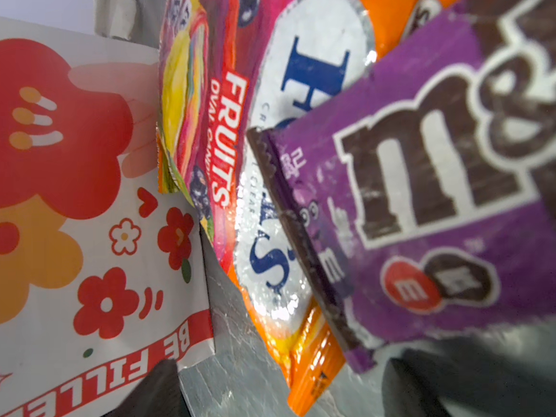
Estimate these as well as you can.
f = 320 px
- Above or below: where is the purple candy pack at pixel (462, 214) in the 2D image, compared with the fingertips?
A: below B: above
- B
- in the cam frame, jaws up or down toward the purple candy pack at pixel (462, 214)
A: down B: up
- B
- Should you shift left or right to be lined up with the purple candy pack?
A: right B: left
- A
